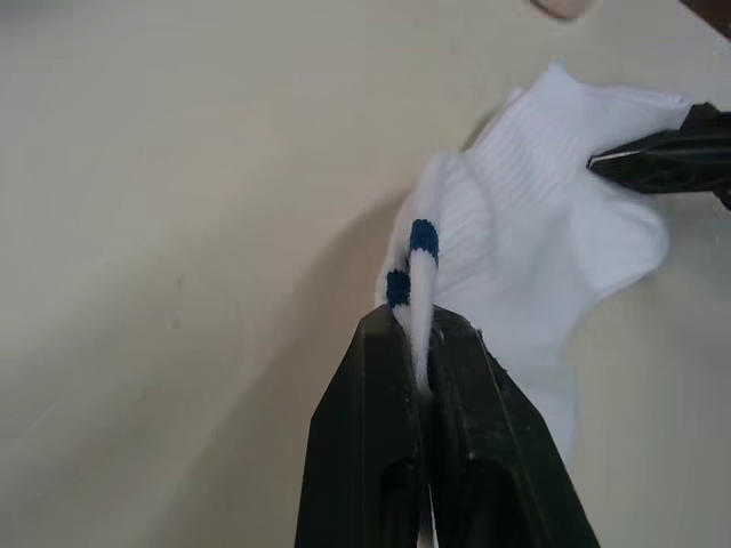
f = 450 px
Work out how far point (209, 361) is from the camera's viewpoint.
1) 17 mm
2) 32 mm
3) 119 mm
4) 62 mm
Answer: 3) 119 mm
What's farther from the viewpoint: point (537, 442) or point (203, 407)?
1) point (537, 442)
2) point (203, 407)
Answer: 2) point (203, 407)
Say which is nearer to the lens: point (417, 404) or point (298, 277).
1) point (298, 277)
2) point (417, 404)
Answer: 2) point (417, 404)
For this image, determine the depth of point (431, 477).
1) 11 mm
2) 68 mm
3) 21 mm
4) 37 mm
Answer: 2) 68 mm
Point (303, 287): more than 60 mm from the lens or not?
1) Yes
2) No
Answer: 1) Yes
